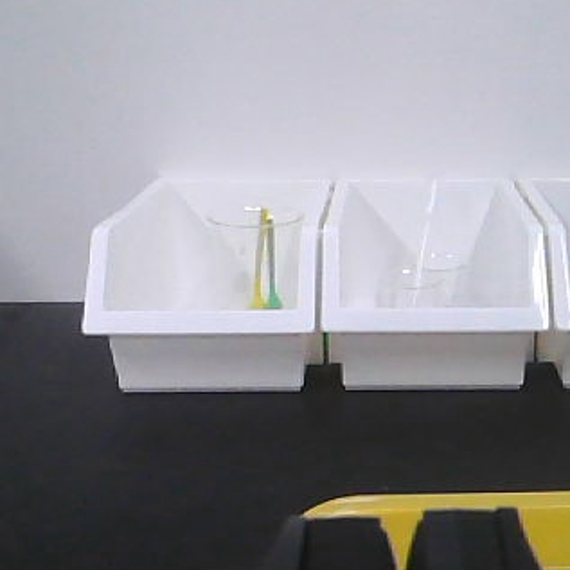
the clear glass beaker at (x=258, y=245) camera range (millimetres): 691
